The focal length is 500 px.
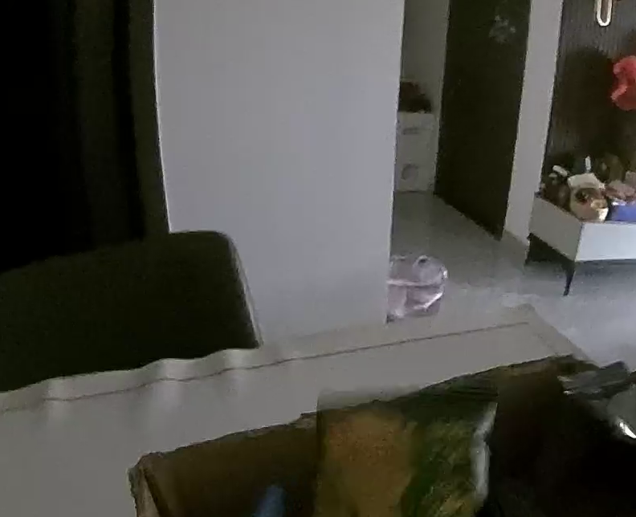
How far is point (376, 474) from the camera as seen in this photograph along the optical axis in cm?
11.0

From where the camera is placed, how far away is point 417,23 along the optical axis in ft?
11.234

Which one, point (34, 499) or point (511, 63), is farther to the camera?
point (511, 63)

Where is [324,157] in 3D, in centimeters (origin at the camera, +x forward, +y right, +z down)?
(124.4, 1.3, -25.7)

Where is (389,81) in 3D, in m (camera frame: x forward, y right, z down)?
(1.200, 0.165, -0.458)

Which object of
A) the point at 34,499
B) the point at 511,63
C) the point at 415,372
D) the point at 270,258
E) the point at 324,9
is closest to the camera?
the point at 34,499

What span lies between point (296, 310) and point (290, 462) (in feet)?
3.975

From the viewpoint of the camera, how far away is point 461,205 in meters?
3.145

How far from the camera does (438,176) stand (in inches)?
133.88

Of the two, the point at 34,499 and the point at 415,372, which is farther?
the point at 415,372

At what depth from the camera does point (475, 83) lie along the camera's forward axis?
2.828 meters

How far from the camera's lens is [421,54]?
3.415m

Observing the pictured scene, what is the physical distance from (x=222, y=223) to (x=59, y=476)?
3.050ft

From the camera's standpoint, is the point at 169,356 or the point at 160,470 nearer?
the point at 160,470

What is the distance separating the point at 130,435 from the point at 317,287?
1.016 metres

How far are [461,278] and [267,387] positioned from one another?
77.96 inches

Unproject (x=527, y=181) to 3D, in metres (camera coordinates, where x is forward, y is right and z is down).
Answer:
(2.407, 1.071, -0.437)

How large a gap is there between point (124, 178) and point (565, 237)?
1832 mm

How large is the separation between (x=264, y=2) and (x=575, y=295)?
1.881 m

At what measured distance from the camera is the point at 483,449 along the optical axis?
4.47 inches

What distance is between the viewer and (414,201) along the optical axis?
335.4 centimetres

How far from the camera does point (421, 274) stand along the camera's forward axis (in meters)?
1.740

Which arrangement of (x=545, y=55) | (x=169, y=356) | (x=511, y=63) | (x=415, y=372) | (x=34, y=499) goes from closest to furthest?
(x=34, y=499) → (x=415, y=372) → (x=169, y=356) → (x=545, y=55) → (x=511, y=63)
